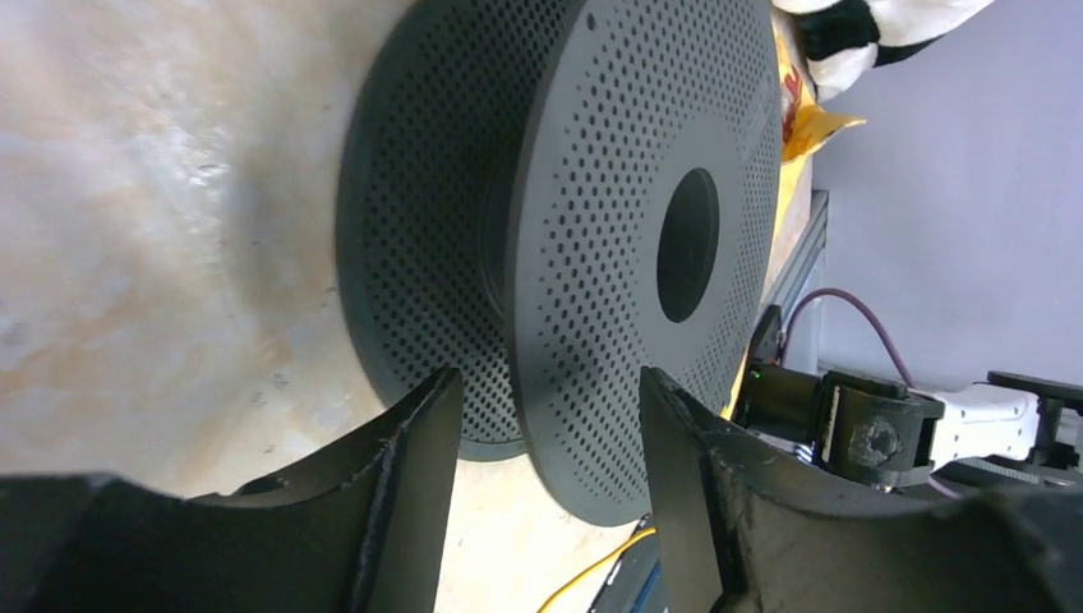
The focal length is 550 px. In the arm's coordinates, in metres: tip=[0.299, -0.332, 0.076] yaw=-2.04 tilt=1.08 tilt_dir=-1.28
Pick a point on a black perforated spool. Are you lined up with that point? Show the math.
Black perforated spool: at (655, 120)
Going straight down, the gripper lands at: (550, 378)
Error right in the image ≈ 0.036 m
Error up in the image ≈ 0.069 m
Image right, in the arm's axes = (cos(yaw), sin(yaw)) = (cos(-2.04), sin(-2.04)) = (-0.452, -0.892)
Image up, in the arm's axes = (-sin(yaw), cos(yaw)) = (0.892, -0.452)
Move = error right × image right + error up × image up = 0.036 × (-0.452, -0.892) + 0.069 × (0.892, -0.452) = (0.045, -0.063) m
Target = tip + move = (0.299, -0.332) + (0.045, -0.063) = (0.344, -0.395) m
Length of the move = √(0.045² + (-0.063)²) = 0.077 m
Lined up (within 0.02 m)? 0.077 ≥ 0.02, so no
